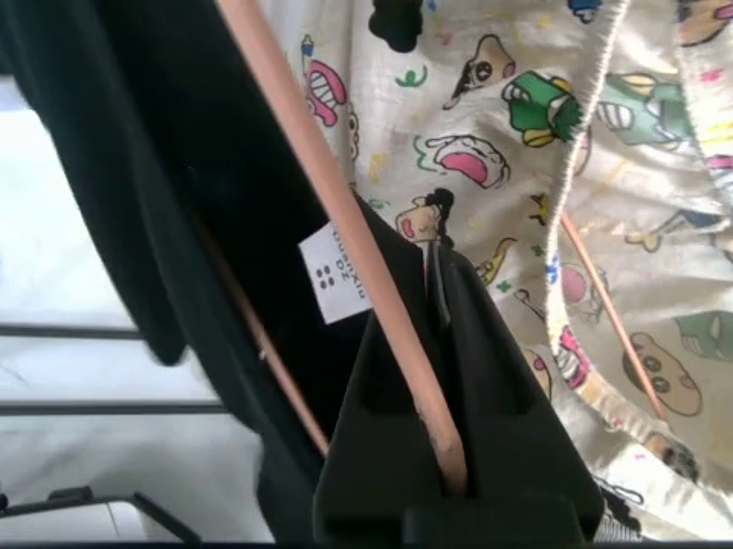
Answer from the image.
Query: does the camera sit more than 30 in from point [472, 151]
Result: Nope
Query: What's the z-distance of point [385, 23] from the camera? Report lengths in inches. Leave out the unit.
Result: 11.7
Query: Range to point [623, 388]? Report lengths in inches. Leave out the unit.
Result: 10.7
Query: how far between point [697, 334] and point [72, 461]
Report lengths in inches. Leave out the unit.
Result: 41.7
Query: What is the Euclidean distance between point [385, 23] and point [713, 249]? Report lengths in inches. Leave out the unit.
Result: 8.6
Query: Has point [697, 334] got more than 15 in of space between it and the camera?
Result: Nope
Query: distance camera point [713, 249]
Report lengths in inches. Leave out the unit.
Result: 8.7
